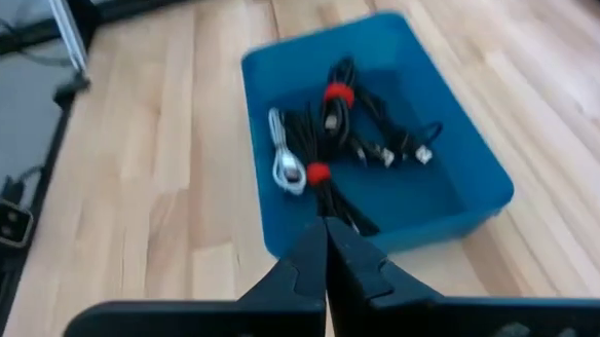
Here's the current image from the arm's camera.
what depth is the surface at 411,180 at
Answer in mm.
Around 324 millimeters

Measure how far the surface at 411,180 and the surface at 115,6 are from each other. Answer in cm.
Around 62.3 centimeters

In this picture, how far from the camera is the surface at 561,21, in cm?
Around 40.7 centimeters

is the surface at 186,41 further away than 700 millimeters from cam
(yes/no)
No

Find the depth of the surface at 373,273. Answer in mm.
Around 68 millimeters

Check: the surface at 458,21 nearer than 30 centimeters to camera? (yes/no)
No

